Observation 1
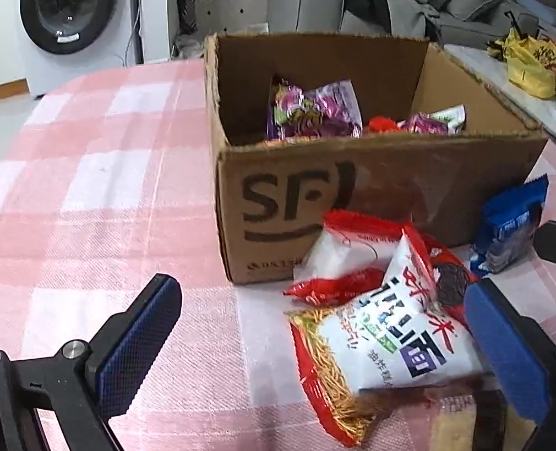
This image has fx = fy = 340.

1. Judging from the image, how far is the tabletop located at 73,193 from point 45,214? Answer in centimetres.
4.1
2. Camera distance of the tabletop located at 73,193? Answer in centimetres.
32.6
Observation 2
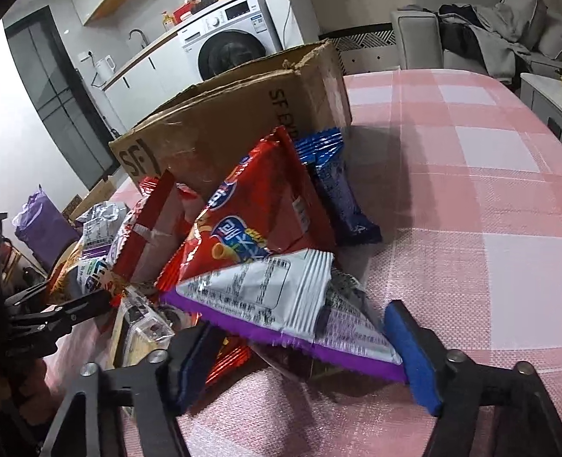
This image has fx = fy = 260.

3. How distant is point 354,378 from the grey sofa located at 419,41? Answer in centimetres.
161.7
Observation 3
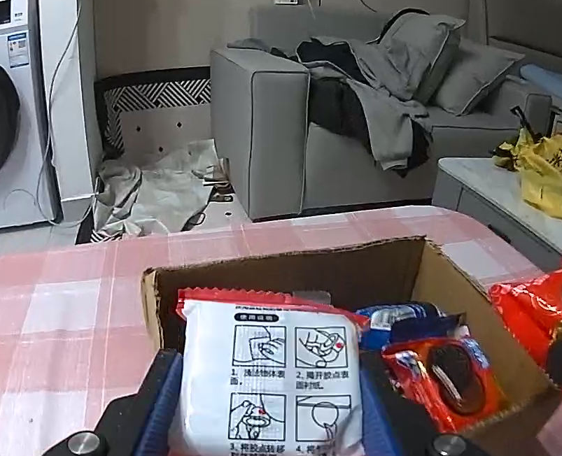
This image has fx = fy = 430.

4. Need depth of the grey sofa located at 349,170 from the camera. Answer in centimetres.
183.3
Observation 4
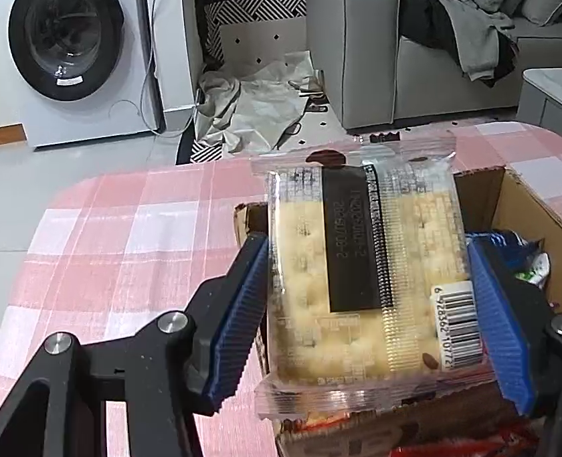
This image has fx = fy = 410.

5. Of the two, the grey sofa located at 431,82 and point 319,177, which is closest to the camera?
point 319,177
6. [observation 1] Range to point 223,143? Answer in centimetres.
17.0
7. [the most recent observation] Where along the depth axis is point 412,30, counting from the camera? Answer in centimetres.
147.2
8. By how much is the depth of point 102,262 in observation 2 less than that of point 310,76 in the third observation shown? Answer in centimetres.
142.5
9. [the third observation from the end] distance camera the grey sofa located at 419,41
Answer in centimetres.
102.5
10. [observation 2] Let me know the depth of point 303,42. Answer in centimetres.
157.5
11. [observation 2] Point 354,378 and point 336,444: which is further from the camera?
point 354,378
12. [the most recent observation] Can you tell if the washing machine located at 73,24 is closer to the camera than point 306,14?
Yes.
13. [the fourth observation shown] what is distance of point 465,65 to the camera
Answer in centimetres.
149.2
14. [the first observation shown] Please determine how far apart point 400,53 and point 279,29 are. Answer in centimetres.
185.3
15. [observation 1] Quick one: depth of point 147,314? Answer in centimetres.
9.9
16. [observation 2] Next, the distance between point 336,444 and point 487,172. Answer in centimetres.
25.8
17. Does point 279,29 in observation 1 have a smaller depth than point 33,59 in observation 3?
No.
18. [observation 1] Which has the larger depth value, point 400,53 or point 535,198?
point 400,53
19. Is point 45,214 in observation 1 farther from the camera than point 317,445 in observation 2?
Yes.
